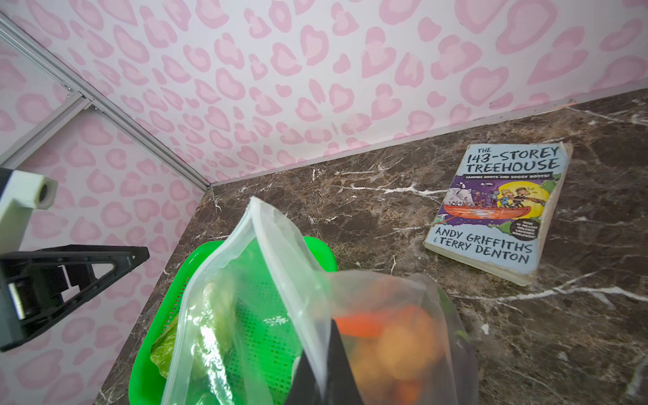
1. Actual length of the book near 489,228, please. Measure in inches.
7.9 in
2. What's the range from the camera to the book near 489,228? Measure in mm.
316 mm
